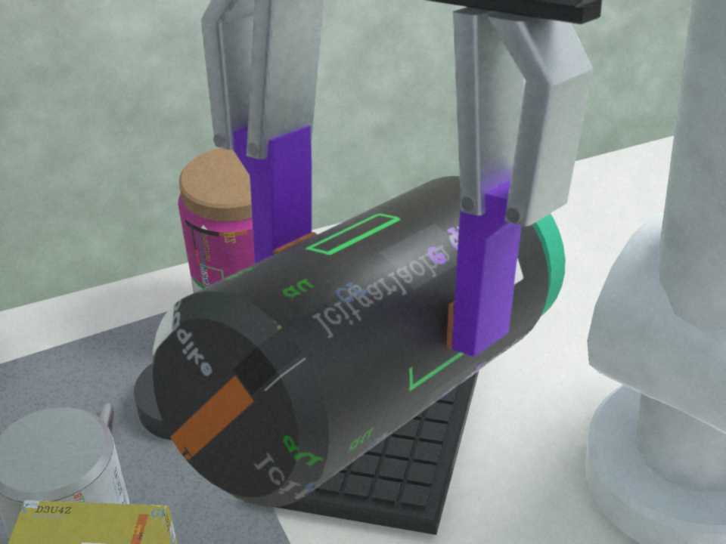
<question>For this image, determine the depth of the surface at [209, 400]. (in metres) A rough figure will do.</question>
<answer>around 0.36 m</answer>
<question>Figure out whether the jar at [330, 344] or the surface at [392, 457] is nearer the camera.</question>
<answer>the jar at [330, 344]</answer>
<question>Depth reading at the surface at [631, 438]? (in metres) A rough figure will do.</question>
<answer>around 0.81 m</answer>
<question>between the surface at [668, 295] and the surface at [719, 75] which is further from camera</question>
<answer>the surface at [668, 295]</answer>
<question>what is distance between the surface at [631, 438] and the jar at [330, 344]
(in metres) A rough figure will do.</question>
<answer>around 0.51 m</answer>
<question>Are the camera and the surface at [107, 458] separated by more than 0.4 m?</question>
<answer>yes</answer>
